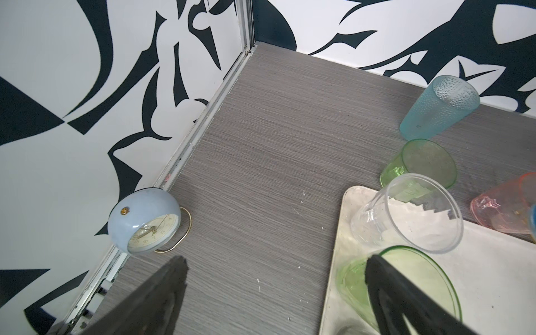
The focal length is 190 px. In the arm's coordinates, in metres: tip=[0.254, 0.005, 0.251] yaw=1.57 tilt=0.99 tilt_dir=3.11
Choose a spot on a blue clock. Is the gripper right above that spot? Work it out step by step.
Blue clock: pixel (144, 220)
Where the gripper would land: (267, 272)
Error right in the image ≈ -0.163 m
Error up in the image ≈ 0.056 m
Image right, in the arm's axes = (cos(yaw), sin(yaw)) = (cos(1.57), sin(1.57)) = (0.001, 1.000)
Image up, in the arm's axes = (-sin(yaw), cos(yaw)) = (-1.000, 0.001)
Move = error right × image right + error up × image up = -0.163 × (0.001, 1.000) + 0.056 × (-1.000, 0.001) = (-0.056, -0.163) m
Goal = tip + move = (0.254, 0.005) + (-0.056, -0.163) = (0.198, -0.158) m
Length of the move = √((-0.056)² + (-0.163)²) = 0.172 m
Lined up (within 0.02 m)? 0.172 ≥ 0.02, so no
